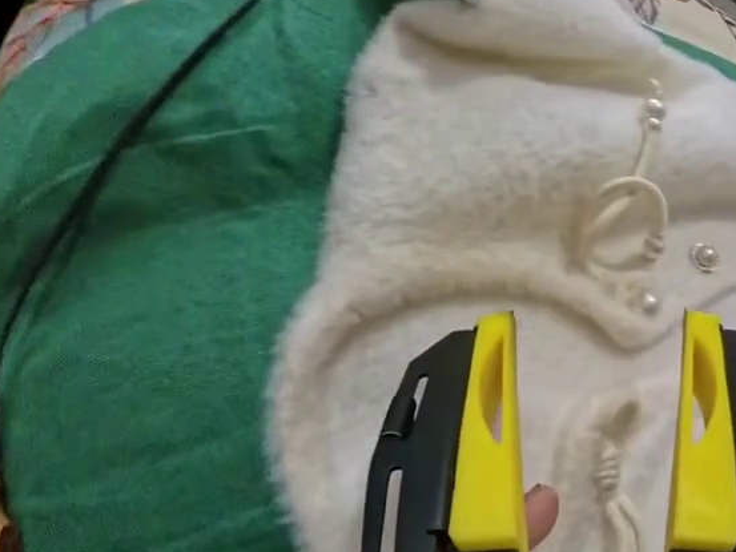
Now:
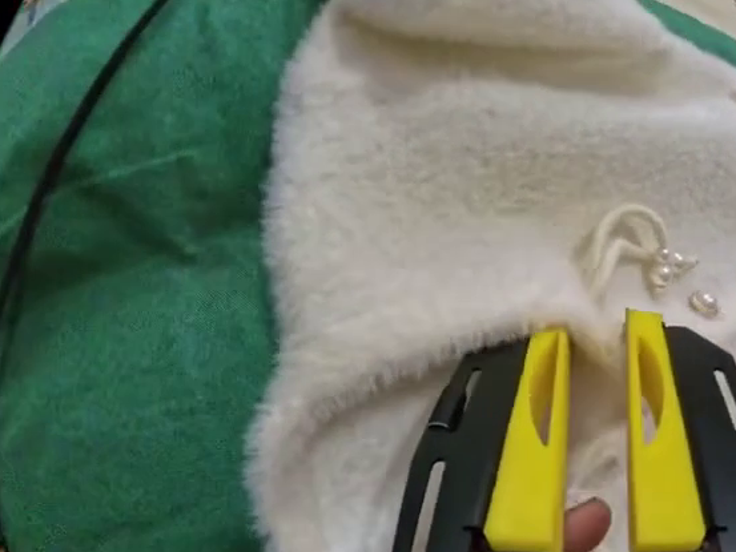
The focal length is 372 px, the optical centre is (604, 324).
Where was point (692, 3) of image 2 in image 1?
[690, 32]
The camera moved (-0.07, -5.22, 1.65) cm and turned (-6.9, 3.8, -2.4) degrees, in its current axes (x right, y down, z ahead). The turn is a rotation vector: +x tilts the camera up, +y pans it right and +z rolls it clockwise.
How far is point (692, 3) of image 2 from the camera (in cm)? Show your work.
Match in image 1: (690, 32)
Lens distortion: too large to triangulate
Depth: about 41.3 cm
